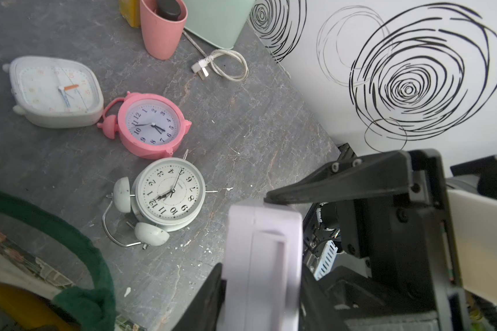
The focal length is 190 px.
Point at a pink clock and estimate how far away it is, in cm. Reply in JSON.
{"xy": [150, 125], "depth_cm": 34.4}
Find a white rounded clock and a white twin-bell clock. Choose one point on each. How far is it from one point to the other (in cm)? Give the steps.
White rounded clock: at (54, 92), depth ≈ 28.3 cm
White twin-bell clock: at (168, 194), depth ≈ 31.3 cm
Gap across the image ≈ 21.0 cm
Depth gap = 31.3 - 28.3 = 3.0 cm
Straight-line distance = √(gap across the image² + depth gap²) = √(21.0² + 3.0²) = 21.2 cm
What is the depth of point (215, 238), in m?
0.37
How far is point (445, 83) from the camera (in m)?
0.49
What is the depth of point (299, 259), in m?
0.08
